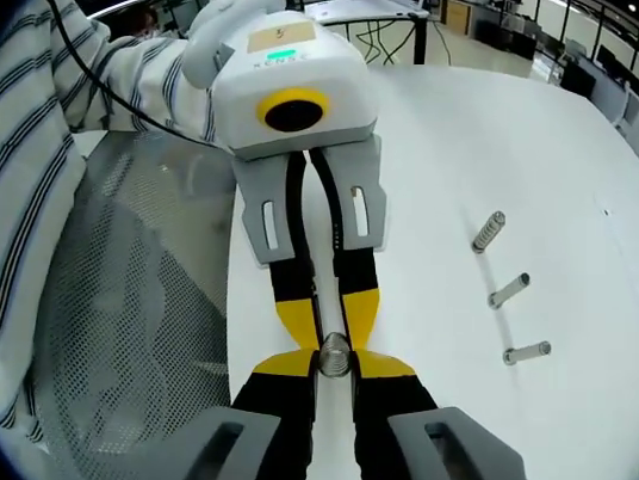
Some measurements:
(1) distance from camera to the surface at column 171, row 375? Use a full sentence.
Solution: The camera's distance to the surface at column 171, row 375 comes out to 18.7 cm.
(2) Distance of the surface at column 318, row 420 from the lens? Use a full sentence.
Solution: The surface at column 318, row 420 appears at a camera distance of 17.3 cm.
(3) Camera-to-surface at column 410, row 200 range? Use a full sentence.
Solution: The picture puts the surface at column 410, row 200 at a depth of 27.2 cm.
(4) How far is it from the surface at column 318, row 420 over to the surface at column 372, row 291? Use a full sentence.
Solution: Measured in 3D, the distance from the surface at column 318, row 420 to the surface at column 372, row 291 is 13.4 cm.
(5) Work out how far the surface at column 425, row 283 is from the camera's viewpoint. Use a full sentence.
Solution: The distance from the camera to the surface at column 425, row 283 is 22.1 cm.
